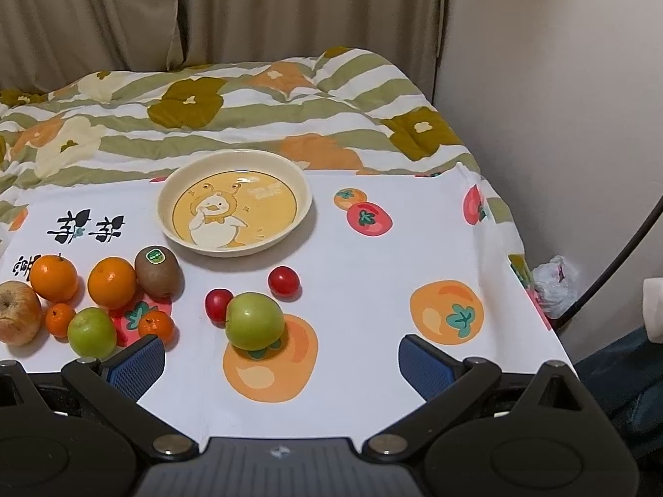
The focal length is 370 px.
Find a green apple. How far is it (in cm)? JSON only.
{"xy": [255, 317], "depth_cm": 32.5}
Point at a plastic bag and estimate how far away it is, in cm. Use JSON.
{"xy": [556, 278], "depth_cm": 69.6}
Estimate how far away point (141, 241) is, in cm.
45.4
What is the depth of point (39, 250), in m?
0.448
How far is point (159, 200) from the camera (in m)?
0.455
